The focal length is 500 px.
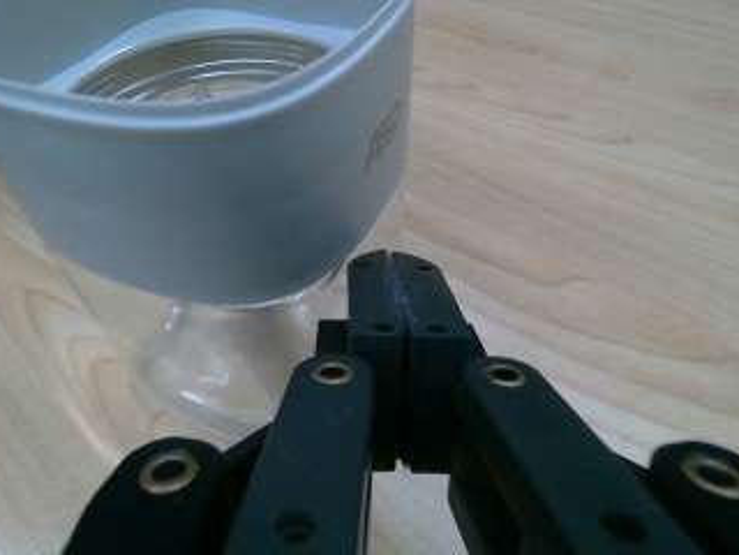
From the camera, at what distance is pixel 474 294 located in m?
0.17

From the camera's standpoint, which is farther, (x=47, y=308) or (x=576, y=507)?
(x=47, y=308)

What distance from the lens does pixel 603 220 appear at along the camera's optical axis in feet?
0.65

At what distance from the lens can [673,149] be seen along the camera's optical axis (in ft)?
0.76

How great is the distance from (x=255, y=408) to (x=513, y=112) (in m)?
0.19

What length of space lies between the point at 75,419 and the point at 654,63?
32.6cm

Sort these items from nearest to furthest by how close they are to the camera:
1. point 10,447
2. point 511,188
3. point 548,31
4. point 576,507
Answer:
point 576,507
point 10,447
point 511,188
point 548,31

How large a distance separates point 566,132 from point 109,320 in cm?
21.2

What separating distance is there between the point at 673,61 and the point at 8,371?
0.35 meters

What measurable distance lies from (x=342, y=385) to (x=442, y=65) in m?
0.26

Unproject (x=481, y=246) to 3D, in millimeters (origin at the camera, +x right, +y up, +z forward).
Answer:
(42, 12, 189)

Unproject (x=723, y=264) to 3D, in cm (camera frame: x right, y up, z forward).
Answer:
(12.7, 0.5, 18.4)

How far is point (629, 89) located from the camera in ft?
0.87

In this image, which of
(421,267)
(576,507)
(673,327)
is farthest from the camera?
(673,327)

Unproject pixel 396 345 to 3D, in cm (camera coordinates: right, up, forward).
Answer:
(0.4, -1.1, 7.9)

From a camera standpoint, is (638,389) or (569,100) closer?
(638,389)

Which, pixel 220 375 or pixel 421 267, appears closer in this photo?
pixel 421 267

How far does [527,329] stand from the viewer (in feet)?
0.54

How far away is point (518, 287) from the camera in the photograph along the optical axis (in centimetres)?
17.6

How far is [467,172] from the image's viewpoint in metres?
0.22

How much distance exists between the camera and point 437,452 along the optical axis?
81 millimetres

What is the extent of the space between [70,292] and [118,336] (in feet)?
0.10

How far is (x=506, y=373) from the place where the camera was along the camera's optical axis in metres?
0.07
